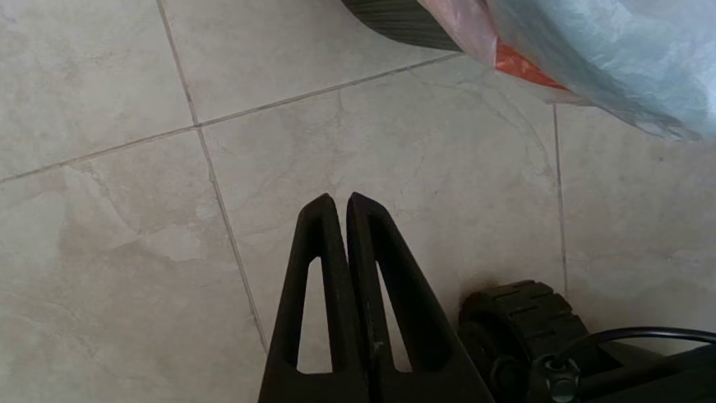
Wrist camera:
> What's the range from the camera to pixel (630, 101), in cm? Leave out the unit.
18.4
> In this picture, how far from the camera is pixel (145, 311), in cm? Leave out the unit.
43.8
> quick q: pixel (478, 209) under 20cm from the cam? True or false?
False
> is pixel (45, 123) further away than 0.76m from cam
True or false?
False
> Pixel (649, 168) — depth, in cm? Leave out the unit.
55.5
